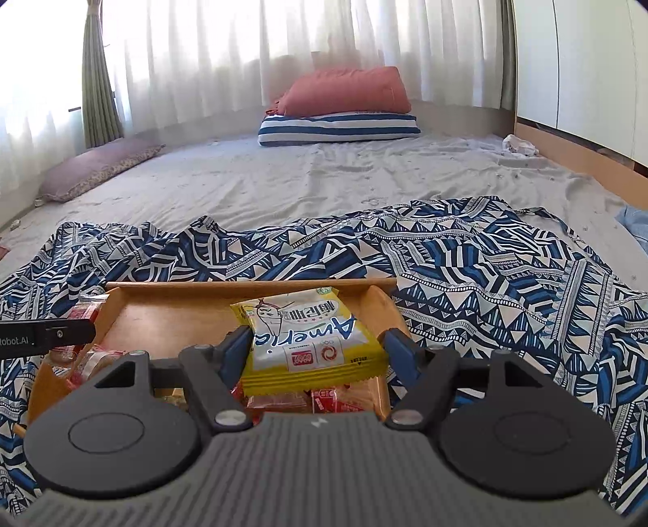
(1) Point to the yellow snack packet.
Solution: (311,336)
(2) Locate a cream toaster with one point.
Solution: cream toaster not visible
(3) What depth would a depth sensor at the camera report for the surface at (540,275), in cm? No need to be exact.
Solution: 34cm
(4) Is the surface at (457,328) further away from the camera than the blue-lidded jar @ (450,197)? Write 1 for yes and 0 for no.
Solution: blue-lidded jar not found
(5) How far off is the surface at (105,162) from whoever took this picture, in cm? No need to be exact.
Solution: 111cm
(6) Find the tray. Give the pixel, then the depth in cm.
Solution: (170,308), 32cm
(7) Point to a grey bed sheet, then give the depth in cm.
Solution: (324,182), 69cm
